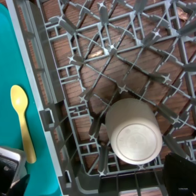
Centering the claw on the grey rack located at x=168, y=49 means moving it 0.139 meters to the right and 0.024 meters up.
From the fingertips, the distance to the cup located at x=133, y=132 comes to 0.117 meters.
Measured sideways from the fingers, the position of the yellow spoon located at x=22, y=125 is 0.112 meters to the left.
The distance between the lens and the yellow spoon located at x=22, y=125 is 0.344 meters.
